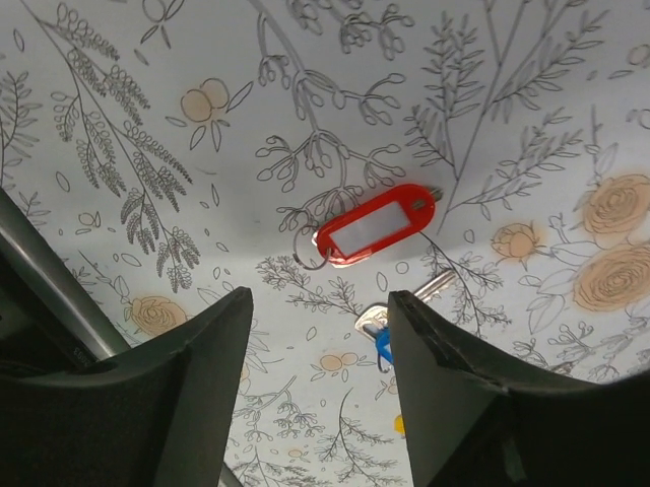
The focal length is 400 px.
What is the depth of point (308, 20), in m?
0.12
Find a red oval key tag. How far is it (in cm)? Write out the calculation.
Position in the image: (400, 212)
Edges: (320, 253), (433, 196)
Size in the image = sqrt((433 - 320)^2 + (253 - 196)^2) = 127 px
Real size: about 4.9 cm
Distance from the camera = focal length * real size / size in the image = 400 * 4.9 / 127 = 15.4 cm
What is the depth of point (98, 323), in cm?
18.7
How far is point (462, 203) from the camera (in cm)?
15.2
